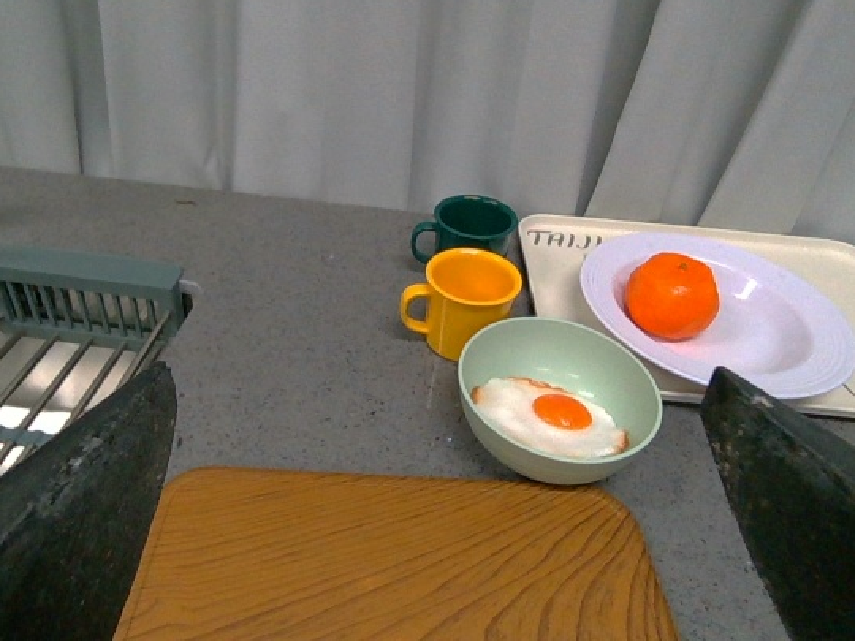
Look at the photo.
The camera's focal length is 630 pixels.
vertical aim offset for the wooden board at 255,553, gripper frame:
Down 246 mm.
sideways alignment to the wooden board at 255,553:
Left 77 mm.
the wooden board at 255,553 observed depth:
352 mm.
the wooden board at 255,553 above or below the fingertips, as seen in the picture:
Below.
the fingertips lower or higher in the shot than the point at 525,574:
Higher.
